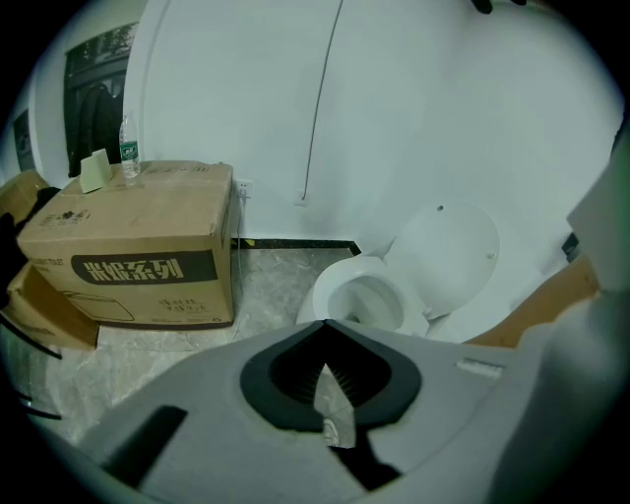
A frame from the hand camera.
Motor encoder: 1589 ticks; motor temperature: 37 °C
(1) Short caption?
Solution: Gripper view of a white toilet and cardboard boxes
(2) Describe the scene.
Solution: A fisheye view shows a white toilet with its lid raised, standing near pale walls on a grey marbled floor. To the left is a large cardboard box with a clear plastic bottle and a pale green object on top, with more cardboard beside it. The grey and black gripper fills the bottom of the view.
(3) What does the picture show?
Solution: A wide-angle gripper camera view shows a white toilet with its lid up and a large cardboard box in a white-walled room.
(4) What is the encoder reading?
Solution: 1589 ticks
(5) Are the camera and point (251,216) separated by more than 50 cm?
Solution: yes
